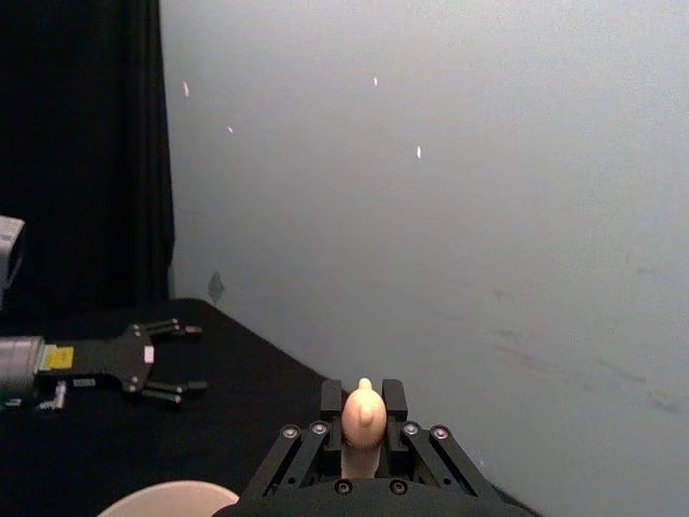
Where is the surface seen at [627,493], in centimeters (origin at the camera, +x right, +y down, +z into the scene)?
(26.3, 21.7, 38.8)

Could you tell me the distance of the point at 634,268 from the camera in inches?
14.32

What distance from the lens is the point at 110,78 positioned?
3.026 feet

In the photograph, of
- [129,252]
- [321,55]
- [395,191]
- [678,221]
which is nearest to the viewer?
[678,221]

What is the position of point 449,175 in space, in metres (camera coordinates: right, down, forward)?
(0.122, -0.095, 0.482)

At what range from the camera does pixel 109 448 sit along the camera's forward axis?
47.8cm

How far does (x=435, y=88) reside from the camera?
481 mm

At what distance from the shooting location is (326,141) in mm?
615

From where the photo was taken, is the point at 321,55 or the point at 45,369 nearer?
the point at 45,369

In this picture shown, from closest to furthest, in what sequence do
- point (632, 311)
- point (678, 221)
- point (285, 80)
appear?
point (678, 221) → point (632, 311) → point (285, 80)

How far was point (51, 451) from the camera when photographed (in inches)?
18.28

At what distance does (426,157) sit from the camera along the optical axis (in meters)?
0.500

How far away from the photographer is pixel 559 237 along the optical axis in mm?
406

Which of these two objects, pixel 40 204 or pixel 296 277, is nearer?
pixel 296 277

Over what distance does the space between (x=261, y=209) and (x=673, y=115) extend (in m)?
0.583

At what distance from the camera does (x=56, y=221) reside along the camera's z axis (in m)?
0.910

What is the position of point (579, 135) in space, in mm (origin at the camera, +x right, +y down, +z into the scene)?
(216, -112, 382)

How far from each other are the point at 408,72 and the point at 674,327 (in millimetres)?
375

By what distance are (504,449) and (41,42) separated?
107.1 cm

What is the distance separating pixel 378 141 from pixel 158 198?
0.643 metres

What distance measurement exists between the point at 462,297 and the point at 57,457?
1.579ft

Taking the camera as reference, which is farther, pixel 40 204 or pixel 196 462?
pixel 40 204

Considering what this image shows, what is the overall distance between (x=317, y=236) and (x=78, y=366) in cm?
36.1
